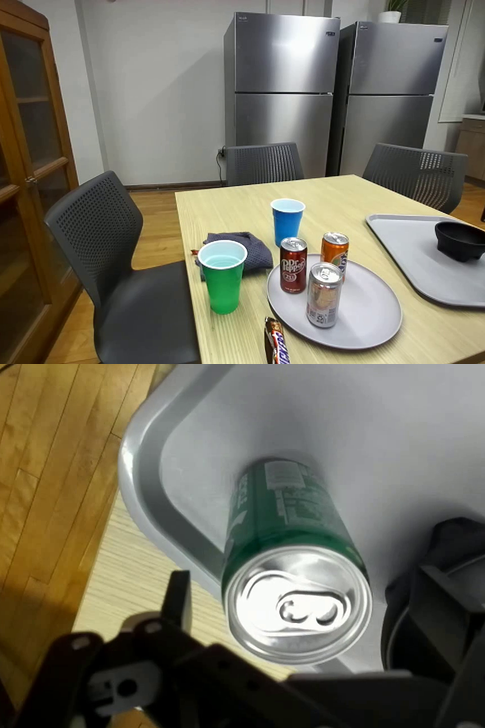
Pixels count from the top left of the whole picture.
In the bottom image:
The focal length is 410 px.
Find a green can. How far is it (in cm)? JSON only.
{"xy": [294, 504], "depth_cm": 16.5}
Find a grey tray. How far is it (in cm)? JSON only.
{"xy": [423, 409], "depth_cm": 21.3}
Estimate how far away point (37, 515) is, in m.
1.087
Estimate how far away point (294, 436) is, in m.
0.224
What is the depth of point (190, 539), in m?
0.250
